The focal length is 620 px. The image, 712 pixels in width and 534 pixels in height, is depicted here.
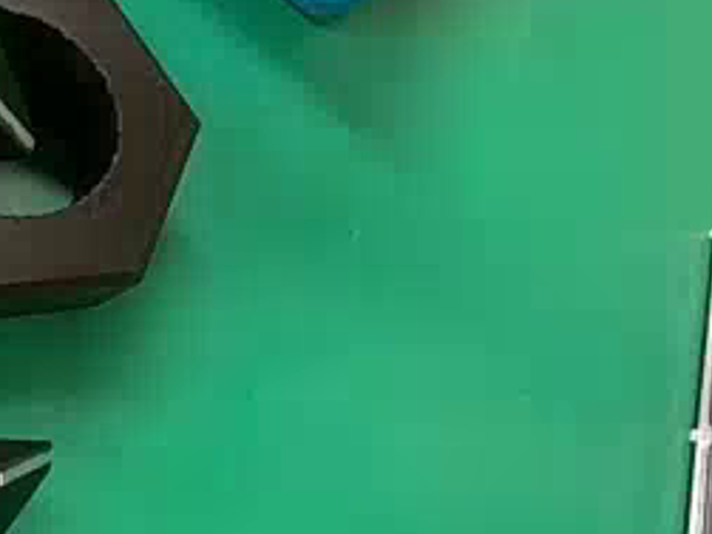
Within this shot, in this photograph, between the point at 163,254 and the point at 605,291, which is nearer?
the point at 163,254

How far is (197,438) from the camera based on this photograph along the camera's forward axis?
0.199 metres

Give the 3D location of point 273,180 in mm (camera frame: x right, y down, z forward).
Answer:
(-32, -33, 238)

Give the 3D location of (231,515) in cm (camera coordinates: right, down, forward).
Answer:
(-4.2, 8.4, 20.2)

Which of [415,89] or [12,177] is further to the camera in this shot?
[415,89]

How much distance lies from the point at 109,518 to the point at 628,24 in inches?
18.06

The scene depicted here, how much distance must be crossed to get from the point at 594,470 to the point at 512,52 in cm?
23.6

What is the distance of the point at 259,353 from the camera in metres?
0.220

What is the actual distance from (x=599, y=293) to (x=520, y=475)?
0.127 metres

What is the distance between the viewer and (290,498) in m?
0.217

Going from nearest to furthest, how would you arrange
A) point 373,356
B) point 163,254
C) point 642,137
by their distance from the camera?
point 163,254
point 373,356
point 642,137

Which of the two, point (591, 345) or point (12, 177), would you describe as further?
point (591, 345)

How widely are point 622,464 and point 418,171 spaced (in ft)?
0.685

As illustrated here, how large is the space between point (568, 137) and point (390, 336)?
7.63 inches

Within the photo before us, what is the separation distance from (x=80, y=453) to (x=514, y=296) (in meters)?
0.221

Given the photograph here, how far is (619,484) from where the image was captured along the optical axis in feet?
1.142

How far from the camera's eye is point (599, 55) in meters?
0.420

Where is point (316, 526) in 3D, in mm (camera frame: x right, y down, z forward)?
(-15, 96, 222)

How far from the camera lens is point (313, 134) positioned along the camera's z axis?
25.4 centimetres

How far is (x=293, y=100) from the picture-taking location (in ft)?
0.824

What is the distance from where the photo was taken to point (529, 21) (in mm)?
374

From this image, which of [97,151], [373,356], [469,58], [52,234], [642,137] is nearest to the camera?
[52,234]

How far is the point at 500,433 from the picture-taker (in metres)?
0.294
